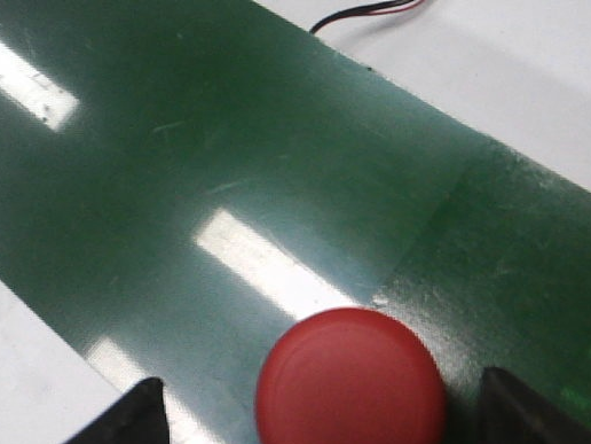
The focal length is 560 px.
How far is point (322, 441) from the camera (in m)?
0.125
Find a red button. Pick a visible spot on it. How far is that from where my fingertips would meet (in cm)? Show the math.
Where the fingertips would meet: pixel (332, 417), depth: about 11.7 cm
Red button: pixel (351, 398), depth: about 12.6 cm
Ahead = object depth - fingertip depth = 12.6 - 11.7 = 0.9 cm
Right of the fingertips: about 0.4 cm
Down from the fingertips: about -0.1 cm
Distance = sqrt(ahead^2 + right^2 + down^2) = sqrt(0.9^2 + 0.4^2 + (-0.1)^2) = 1.0 cm
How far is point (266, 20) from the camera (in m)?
0.226
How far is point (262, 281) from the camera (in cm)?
19.9
